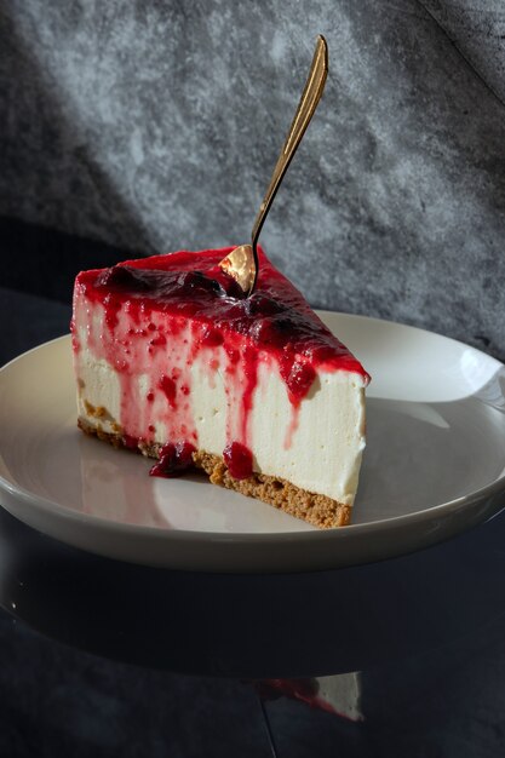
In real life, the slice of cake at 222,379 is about 11.6 centimetres long.
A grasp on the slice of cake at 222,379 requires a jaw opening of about 8.0 centimetres.
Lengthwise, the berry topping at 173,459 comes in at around 1.8 centimetres.
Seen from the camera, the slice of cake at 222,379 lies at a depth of 59.7 centimetres.
